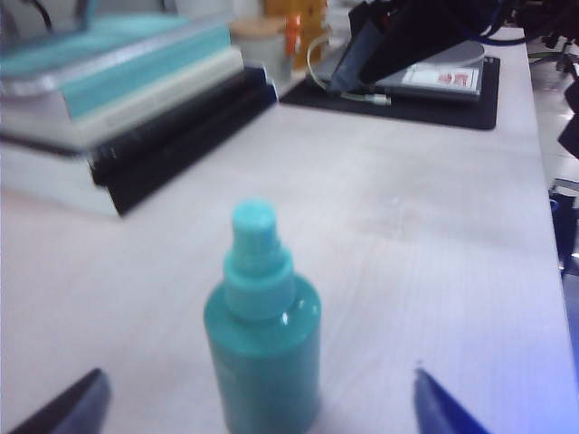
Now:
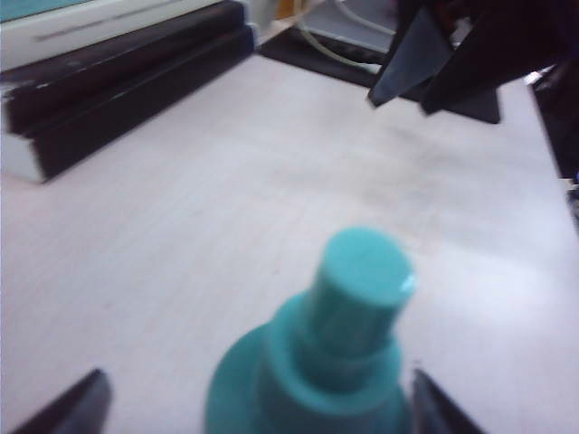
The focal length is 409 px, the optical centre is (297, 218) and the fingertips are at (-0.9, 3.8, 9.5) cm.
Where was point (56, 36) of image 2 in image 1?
[122, 121]
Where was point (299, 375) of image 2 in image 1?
[234, 273]
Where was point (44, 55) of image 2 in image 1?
[115, 135]
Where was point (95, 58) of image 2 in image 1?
[150, 130]
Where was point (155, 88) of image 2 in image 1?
[195, 143]
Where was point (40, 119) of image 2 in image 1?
[113, 176]
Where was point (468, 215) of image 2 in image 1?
[446, 208]
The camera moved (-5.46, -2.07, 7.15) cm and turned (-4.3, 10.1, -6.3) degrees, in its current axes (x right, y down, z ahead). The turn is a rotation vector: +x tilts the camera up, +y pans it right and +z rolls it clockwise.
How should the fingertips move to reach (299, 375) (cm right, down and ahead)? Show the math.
Match in image 1: (234, 273)
Lens distortion: small
With the camera's turn undone = (234, 273) rotated by (4.3, -10.1, 6.3) degrees = (154, 232)
Disparity in x = 154 − 299 = -145 px
Pixels from centre = 154 − 297 = -143 px
Depth = (focal length × move right − pixels from centre × move ahead) / disparity = (409 × (-5.46) − (-143) × 7.15) / (-145) = (-2233.14 − (-1022.45)) / (-145) = -1210.69 / (-145) = 8.3 cm
Right of the camera = (x − centre x) × depth / focal length = (299 − 297) × 8.3 / 409 = 0.0 cm
Down from the camera = (y − centre y) × depth / focal length = (375 − 218) × 8.3 / 409 = 3.2 cm
From the fingertips = (right, down, depth) − fingertips = (0.0, 3.2, 8.3) − (-0.9, 3.8, 9.5) = (0.9, -0.6, -1.2) cm
Between the fingers? maybe
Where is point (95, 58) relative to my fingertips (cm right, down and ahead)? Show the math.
Match in image 1: (150, 130)
Lens distortion: small
With the camera's turn undone = (150, 130) rotated by (4.3, -10.1, 6.3) degrees = (72, 67)
Disparity in x = 72 − 95 = -23 px
Pixels from centre = 72 − 297 = -225 px
Depth = (focal length × move right − pixels from centre × move ahead) / disparity = (409 × (-5.46) − (-225) × 7.15) / (-23) = (-2233.14 − (-1608.75)) / (-23) = -624.39 / (-23) = 27.1 cm
Right of the camera = (x − centre x) × depth / focal length = (95 − 297) × 27.1 / 409 = -13.4 cm
Down from the camera = (y − centre y) × depth / focal length = (58 − 218) × 27.1 / 409 = -10.6 cm
From the fingertips = (right, down, depth) − fingertips = (-13.4, -10.6, 27.1) − (-0.9, 3.8, 9.5) = (-12.5, -14.4, 17.6) cm
Between the fingers? no
